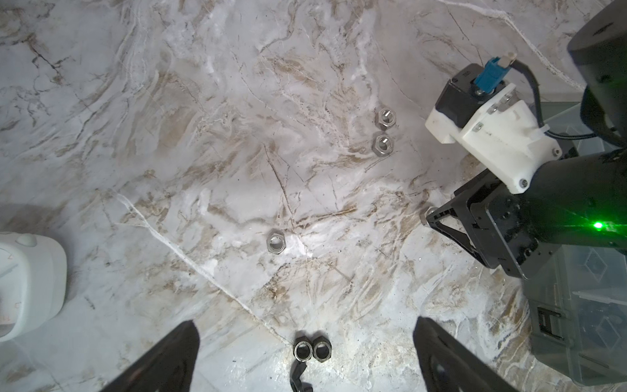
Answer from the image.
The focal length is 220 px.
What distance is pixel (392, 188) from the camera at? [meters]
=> 0.294 meters
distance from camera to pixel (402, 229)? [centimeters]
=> 28.7 centimeters
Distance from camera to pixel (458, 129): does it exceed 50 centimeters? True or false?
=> false
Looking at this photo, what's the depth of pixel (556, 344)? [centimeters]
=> 25.0 centimeters
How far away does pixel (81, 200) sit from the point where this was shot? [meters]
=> 0.252 meters
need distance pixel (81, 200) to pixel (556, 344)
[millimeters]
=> 564 millimeters
